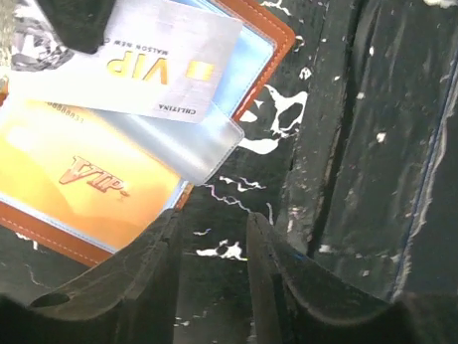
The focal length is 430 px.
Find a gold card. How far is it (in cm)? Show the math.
Location: (55, 164)
Opposite edges: (50, 224), (104, 123)
Size in the image = √((104 - 50)² + (224 - 123)²) = 115 px
Actual size ≈ 5.4 cm
Depth = focal length · actual size / size in the image = 430 · 5.4 / 115 = 20.2 cm
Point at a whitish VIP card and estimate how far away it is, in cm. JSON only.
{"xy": [151, 75], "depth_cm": 17.9}
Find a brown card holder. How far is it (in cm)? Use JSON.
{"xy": [137, 192], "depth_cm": 21.5}
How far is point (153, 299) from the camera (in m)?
0.090
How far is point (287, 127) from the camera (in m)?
0.245
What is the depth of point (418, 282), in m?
0.293
